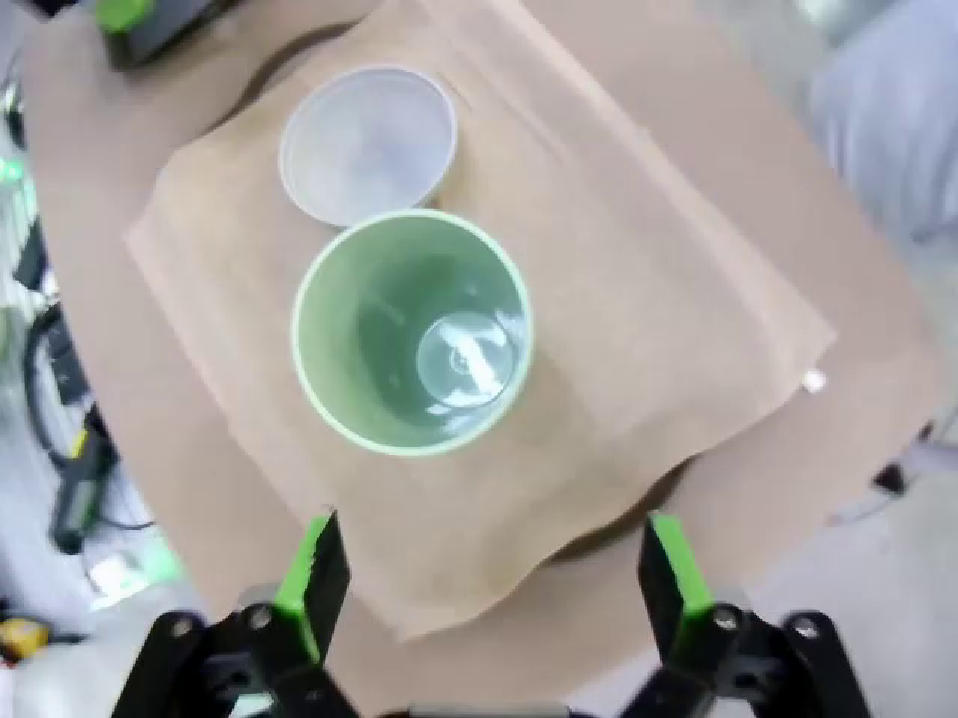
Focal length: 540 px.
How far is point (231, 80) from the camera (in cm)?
37.8
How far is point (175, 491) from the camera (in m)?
0.367
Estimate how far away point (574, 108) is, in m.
0.340
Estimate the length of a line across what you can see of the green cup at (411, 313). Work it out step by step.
Real span ≈ 8.5 cm
Opposite edges: (411, 210), (411, 455)
Span in the image = 455 - 210 = 245 px
